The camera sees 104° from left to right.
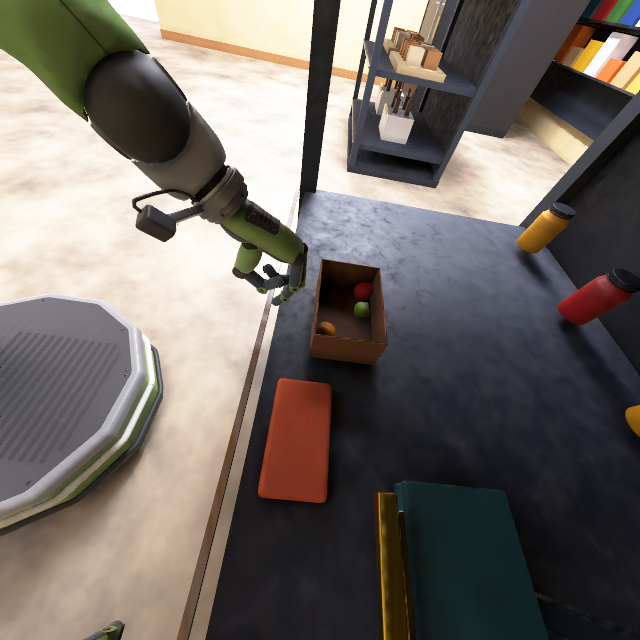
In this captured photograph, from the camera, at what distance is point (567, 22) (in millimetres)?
2605

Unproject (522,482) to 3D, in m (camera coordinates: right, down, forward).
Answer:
(0.307, 0.246, 0.378)

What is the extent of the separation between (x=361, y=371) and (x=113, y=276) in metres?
1.340

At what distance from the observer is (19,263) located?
116.6 cm

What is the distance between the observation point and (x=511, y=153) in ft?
10.266

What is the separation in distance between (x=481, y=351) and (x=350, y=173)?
214.7 cm

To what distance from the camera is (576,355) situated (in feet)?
1.776

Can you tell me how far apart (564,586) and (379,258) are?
0.610 metres

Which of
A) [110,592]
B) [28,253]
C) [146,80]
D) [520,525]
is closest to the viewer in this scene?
[146,80]

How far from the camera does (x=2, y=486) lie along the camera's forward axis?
0.531m

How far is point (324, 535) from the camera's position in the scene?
0.310 m

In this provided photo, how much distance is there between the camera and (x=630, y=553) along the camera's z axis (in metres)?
0.345

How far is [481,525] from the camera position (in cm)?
28.5

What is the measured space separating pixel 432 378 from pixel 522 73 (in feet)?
14.599

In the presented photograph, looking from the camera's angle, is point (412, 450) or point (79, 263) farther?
point (79, 263)

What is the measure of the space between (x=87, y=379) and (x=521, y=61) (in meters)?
4.801

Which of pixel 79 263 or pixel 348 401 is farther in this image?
pixel 79 263

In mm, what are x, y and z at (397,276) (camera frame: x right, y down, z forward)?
(189, -106, 607)

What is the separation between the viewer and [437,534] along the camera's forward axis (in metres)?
0.275

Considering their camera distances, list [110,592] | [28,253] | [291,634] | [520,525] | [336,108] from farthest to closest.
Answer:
[336,108] → [28,253] → [110,592] → [520,525] → [291,634]

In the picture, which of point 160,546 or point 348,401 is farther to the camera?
point 160,546

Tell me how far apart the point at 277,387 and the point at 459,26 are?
3.518 metres

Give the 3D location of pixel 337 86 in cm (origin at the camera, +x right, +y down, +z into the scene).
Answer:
(26.7, -355.8, 380.0)
